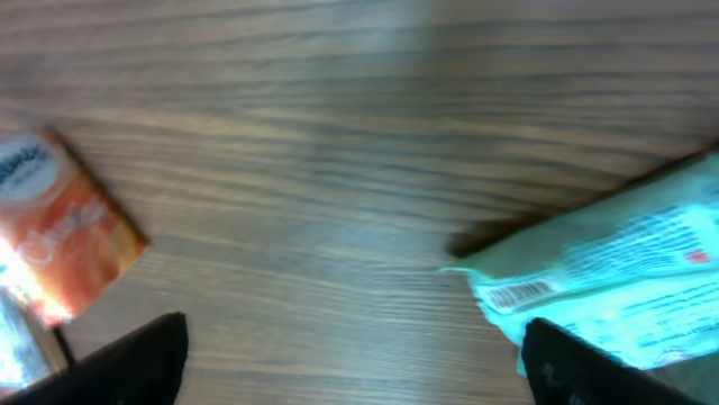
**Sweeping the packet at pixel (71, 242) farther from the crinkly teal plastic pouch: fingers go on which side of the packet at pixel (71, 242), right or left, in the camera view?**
right

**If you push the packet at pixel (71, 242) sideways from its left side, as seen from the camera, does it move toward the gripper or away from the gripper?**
toward the gripper

